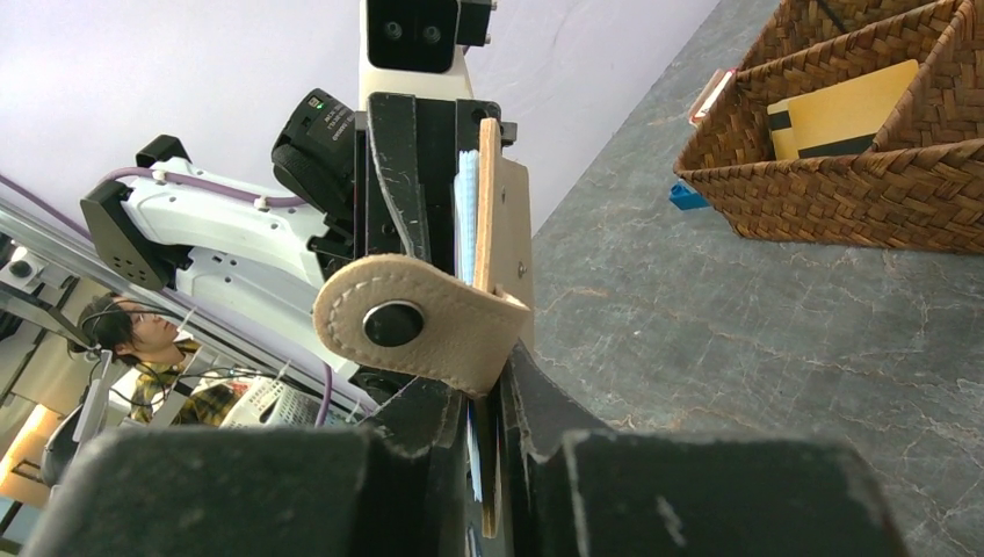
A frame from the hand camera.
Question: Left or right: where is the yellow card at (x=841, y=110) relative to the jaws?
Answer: right

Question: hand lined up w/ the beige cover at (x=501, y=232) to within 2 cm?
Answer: nope

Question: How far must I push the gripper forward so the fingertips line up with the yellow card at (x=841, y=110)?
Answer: 8.0 in

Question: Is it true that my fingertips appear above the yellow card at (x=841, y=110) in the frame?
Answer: nope

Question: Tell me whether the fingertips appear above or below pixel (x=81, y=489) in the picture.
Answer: above

